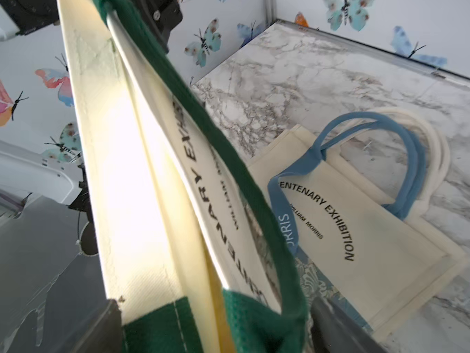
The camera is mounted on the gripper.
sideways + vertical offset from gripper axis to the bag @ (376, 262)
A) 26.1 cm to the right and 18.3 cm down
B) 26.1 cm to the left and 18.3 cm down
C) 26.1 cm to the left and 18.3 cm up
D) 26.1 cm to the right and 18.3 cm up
A
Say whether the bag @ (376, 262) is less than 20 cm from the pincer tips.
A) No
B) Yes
A
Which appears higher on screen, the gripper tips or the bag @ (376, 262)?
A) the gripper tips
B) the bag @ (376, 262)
B
